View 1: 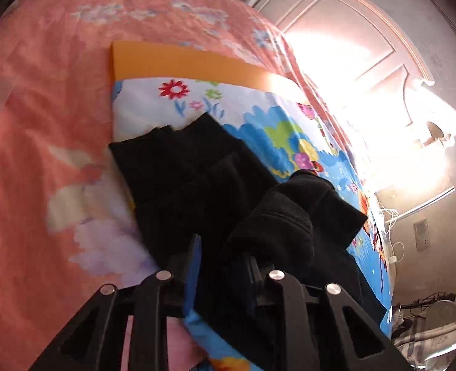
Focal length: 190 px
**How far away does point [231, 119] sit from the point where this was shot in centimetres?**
28cm.

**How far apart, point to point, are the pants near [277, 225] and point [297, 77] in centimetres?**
75cm.

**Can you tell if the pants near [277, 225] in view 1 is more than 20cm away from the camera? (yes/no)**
No.

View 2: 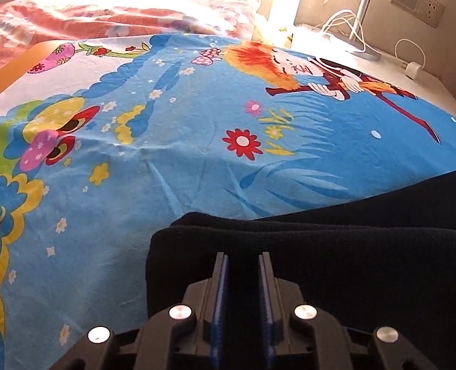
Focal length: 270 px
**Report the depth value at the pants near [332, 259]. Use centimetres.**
12cm.

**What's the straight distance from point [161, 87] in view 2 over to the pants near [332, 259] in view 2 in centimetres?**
26cm.

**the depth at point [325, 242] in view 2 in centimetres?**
12cm.

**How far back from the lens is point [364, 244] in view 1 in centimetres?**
37cm.

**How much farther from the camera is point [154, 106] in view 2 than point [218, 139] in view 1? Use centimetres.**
5cm.

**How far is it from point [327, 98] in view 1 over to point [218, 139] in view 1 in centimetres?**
75cm.

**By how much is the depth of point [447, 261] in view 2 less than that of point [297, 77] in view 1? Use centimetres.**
53cm.

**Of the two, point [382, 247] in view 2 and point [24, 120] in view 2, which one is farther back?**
Point [24, 120] in view 2.

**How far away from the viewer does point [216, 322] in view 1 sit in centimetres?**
14cm.

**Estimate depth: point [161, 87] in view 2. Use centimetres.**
29cm.

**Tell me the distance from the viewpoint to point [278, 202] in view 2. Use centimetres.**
19cm.

